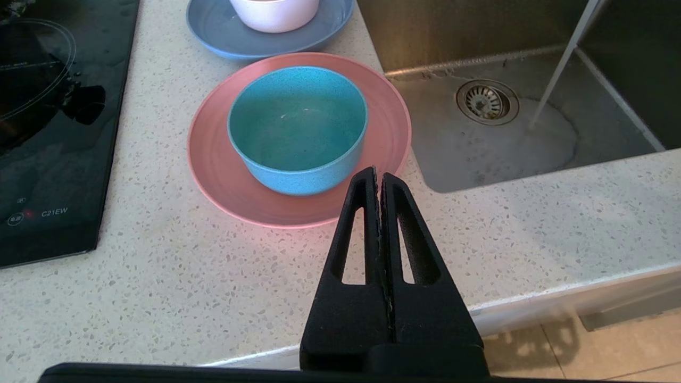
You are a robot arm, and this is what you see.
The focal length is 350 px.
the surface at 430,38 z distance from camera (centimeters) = 63.8
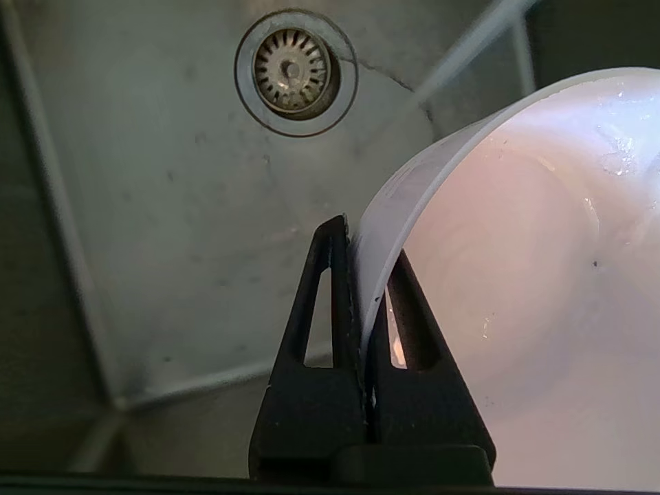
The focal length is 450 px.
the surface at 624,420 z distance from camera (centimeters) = 15.6
